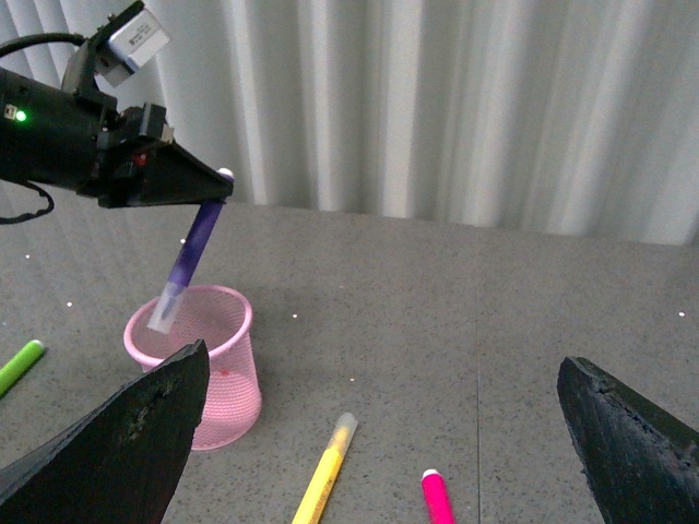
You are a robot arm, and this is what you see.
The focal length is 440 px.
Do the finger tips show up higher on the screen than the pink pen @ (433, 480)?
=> Yes.
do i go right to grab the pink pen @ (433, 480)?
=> yes
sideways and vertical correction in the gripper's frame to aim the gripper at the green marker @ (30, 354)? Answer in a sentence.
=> It's 0.312m to the left and 0.207m down in the gripper's frame.
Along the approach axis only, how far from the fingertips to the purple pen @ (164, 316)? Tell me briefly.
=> Around 0.188m to go.
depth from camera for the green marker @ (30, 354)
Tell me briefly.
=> 0.409m from the camera.
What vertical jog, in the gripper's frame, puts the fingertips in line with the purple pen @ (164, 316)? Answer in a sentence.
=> The up/down move of the end effector in its own frame that lines it up with the purple pen @ (164, 316) is 0.126m down.
